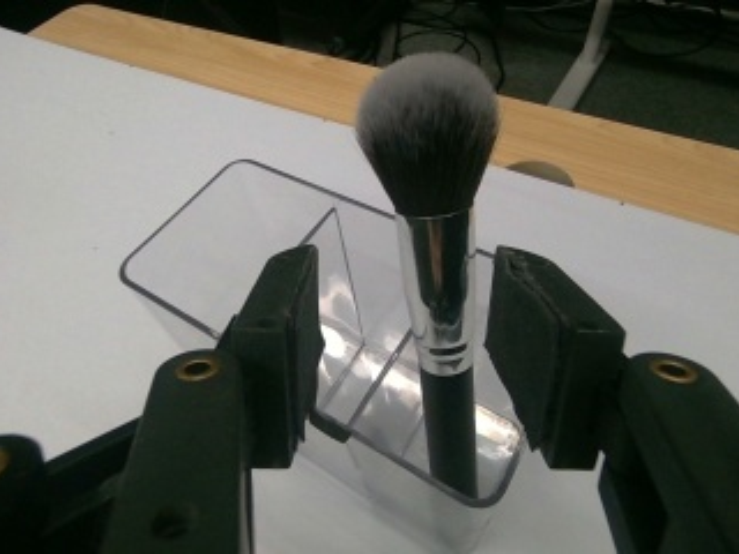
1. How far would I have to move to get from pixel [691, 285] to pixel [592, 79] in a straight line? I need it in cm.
148.1 cm
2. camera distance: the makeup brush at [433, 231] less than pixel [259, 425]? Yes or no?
no
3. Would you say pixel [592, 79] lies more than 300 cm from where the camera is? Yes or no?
no
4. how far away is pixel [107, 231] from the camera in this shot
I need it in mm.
312 mm
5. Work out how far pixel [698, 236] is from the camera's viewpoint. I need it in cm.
26.8 cm
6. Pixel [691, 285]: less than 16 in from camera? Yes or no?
yes
